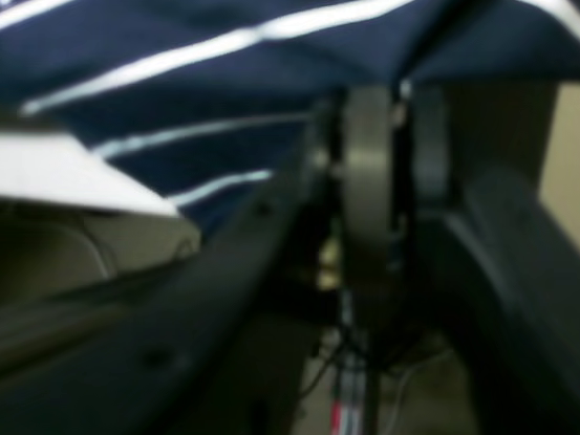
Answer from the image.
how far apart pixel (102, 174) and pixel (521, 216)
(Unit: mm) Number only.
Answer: 199
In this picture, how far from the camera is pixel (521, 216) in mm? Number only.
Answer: 77
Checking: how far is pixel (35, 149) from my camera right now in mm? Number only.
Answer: 257
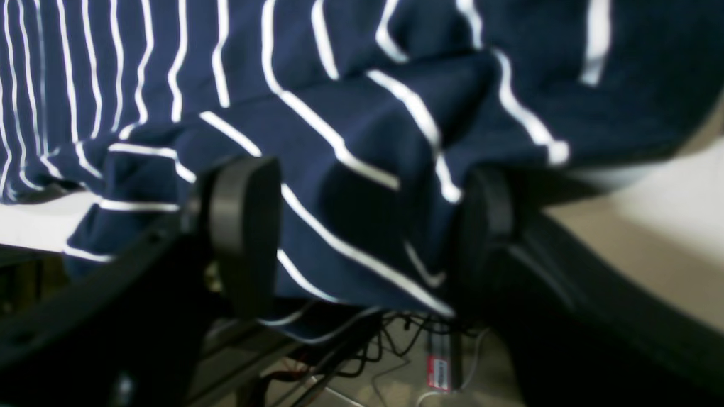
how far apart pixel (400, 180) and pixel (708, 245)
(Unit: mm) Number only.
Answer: 69
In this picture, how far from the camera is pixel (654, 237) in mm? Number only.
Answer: 86
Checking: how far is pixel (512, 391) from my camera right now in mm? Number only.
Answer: 792
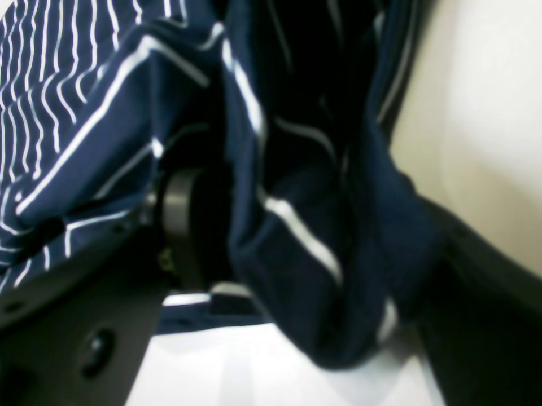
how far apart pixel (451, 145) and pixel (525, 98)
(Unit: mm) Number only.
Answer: 23
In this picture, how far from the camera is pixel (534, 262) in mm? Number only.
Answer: 83
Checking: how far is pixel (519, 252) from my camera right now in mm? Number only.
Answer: 85
